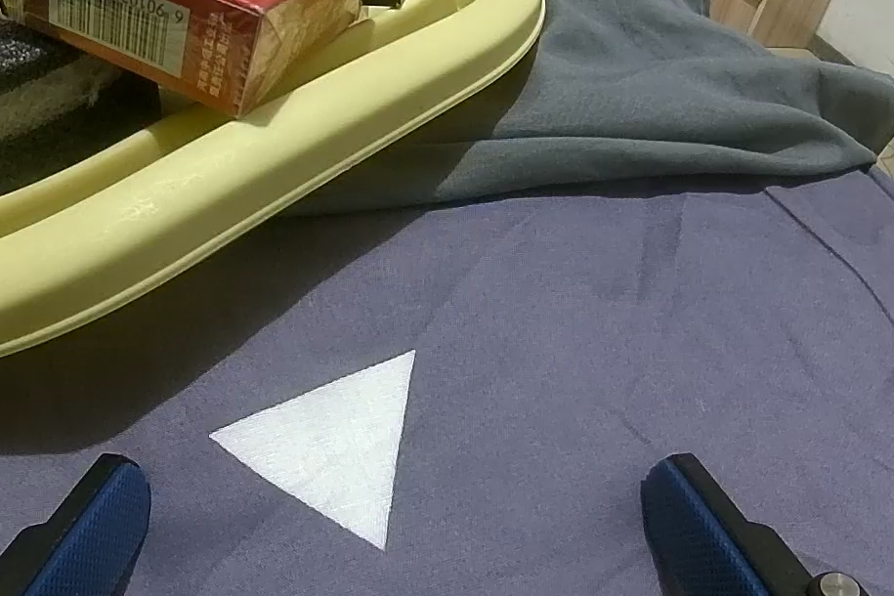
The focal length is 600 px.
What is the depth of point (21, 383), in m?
0.116
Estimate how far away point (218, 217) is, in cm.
9.6
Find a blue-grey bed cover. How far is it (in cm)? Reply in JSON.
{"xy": [587, 306], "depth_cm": 14.6}
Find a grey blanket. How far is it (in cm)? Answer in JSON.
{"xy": [636, 91], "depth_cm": 17.0}
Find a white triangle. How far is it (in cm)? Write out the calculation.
Location: (338, 452)
Edges: (231, 424), (399, 450)
Span in the image = √((399 − 231)² + (450 − 424)²) = 170 px
Physical span ≈ 3.4 cm
Depth = focal length × physical span / span in the image = 600 × 3.4 / 170 = 12.0 cm
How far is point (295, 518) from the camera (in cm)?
10.6
